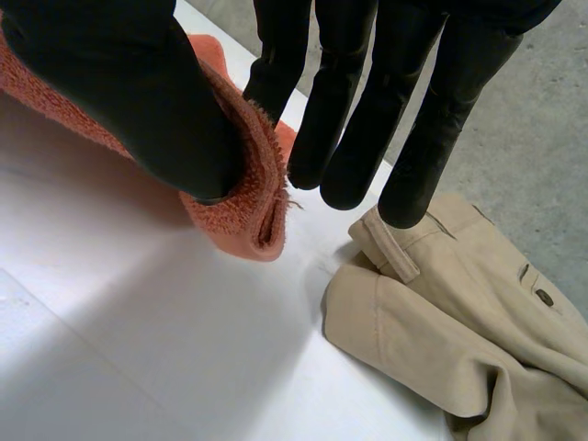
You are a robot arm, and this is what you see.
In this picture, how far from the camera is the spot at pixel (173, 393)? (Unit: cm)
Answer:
That's 15.3 centimeters.
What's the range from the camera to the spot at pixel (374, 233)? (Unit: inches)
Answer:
That's 9.9 inches.
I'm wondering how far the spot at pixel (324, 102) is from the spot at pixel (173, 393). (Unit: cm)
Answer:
That's roughly 13.5 centimeters.
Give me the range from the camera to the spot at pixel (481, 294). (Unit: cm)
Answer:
It's about 22.9 centimeters away.
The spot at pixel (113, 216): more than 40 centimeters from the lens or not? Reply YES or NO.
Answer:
NO
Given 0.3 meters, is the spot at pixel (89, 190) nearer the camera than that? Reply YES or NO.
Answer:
YES
